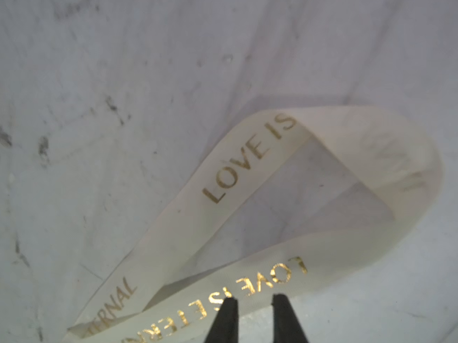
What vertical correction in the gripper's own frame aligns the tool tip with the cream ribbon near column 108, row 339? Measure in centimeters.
Down by 4.9 cm

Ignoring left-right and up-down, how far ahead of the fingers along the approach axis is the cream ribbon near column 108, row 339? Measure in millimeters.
17 mm

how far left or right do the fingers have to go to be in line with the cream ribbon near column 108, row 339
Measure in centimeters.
Left by 7.8 cm

